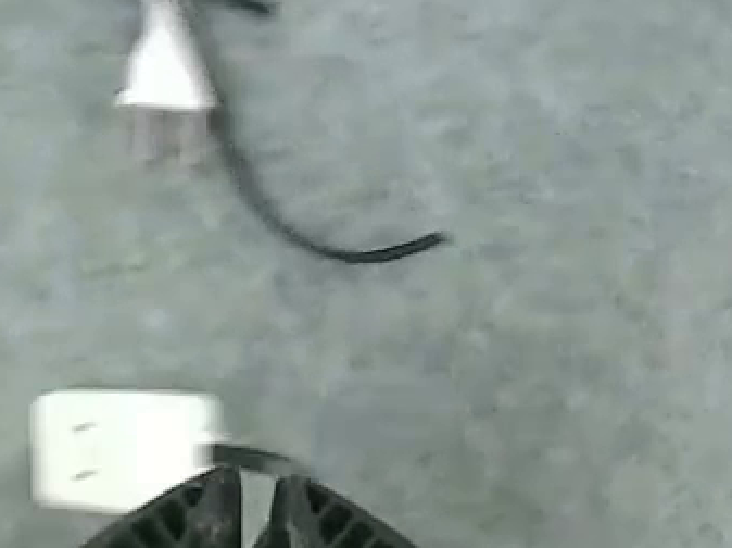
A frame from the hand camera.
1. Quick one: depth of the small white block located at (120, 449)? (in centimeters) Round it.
Approximately 26 centimeters
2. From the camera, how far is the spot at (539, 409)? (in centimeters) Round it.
Approximately 33 centimeters
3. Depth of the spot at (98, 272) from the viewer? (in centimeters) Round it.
Approximately 27 centimeters
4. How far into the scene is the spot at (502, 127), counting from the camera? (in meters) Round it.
Approximately 0.32 meters
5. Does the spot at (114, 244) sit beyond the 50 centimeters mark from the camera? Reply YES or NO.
NO
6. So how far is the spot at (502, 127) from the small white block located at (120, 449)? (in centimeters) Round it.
Approximately 16 centimeters
